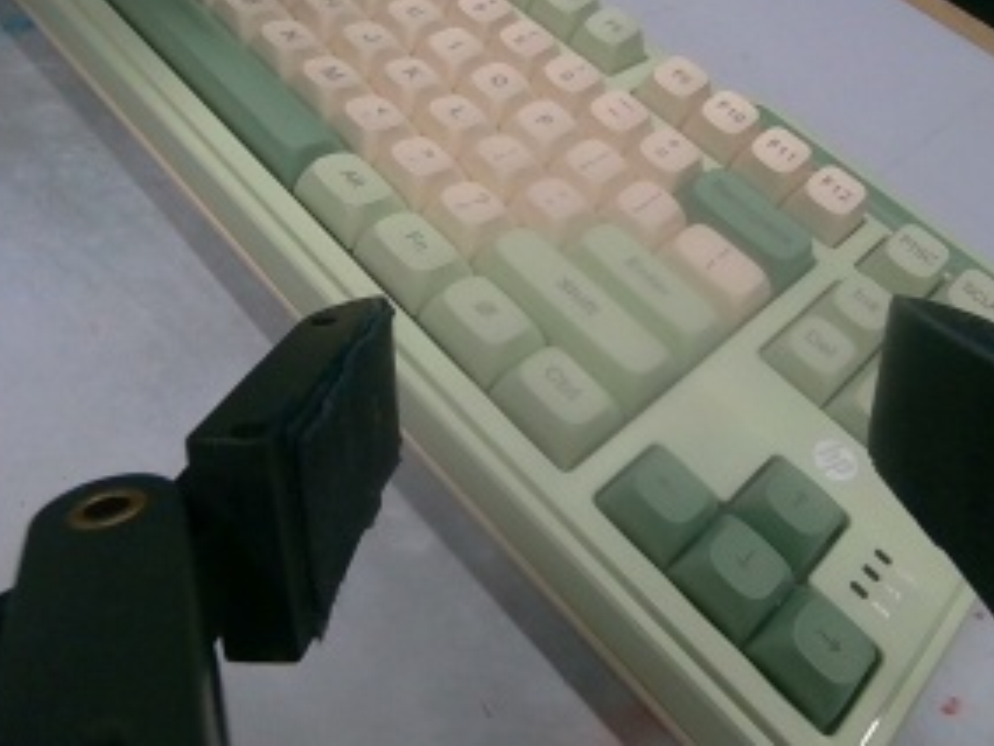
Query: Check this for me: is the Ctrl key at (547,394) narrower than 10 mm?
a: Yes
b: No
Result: b
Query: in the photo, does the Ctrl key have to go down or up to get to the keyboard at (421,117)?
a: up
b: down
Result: a
